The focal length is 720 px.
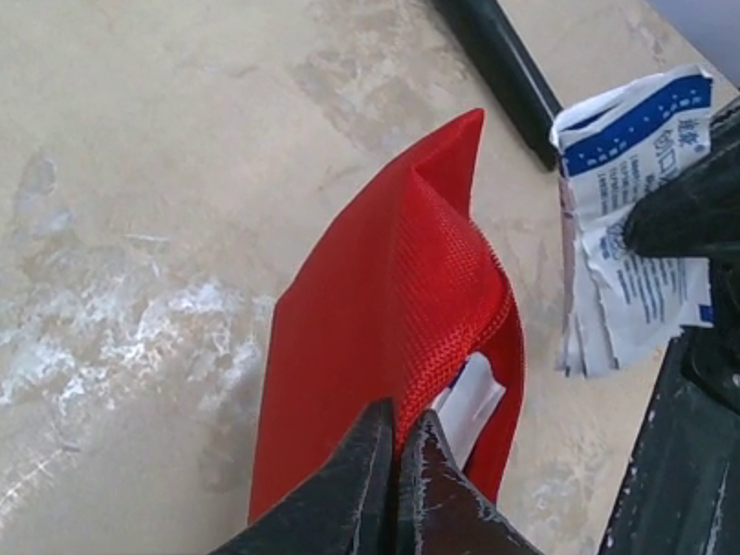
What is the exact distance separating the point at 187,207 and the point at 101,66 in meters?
0.087

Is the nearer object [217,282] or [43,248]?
[43,248]

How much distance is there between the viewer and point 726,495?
41.0 centimetres

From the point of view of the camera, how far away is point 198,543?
0.289m

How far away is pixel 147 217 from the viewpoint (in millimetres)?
346

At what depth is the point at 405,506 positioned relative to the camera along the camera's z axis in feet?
0.301

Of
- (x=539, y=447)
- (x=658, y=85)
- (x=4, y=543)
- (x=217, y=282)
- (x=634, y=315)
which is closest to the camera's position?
(x=658, y=85)

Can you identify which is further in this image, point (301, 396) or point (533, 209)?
point (533, 209)

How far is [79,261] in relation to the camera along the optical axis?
323 mm

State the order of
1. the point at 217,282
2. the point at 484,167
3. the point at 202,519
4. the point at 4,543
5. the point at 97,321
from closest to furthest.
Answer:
1. the point at 4,543
2. the point at 202,519
3. the point at 97,321
4. the point at 217,282
5. the point at 484,167

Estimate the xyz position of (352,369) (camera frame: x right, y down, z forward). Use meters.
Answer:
(-0.004, 0.020, 0.157)

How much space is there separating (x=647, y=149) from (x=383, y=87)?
336 mm

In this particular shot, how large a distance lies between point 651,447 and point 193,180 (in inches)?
11.74

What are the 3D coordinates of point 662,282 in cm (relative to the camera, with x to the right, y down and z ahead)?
(6.7, 0.1, 15.9)

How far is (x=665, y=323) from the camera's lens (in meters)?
0.163

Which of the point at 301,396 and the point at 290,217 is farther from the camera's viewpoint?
the point at 290,217

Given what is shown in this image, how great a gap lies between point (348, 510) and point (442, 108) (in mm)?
406

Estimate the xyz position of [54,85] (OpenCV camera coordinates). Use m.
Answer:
(-0.150, -0.091, 0.358)

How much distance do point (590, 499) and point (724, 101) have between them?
45.0cm

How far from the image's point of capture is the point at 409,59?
18.78 inches

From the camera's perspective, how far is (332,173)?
1.331ft

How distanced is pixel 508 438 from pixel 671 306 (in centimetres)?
6.1

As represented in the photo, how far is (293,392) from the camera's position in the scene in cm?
18.4
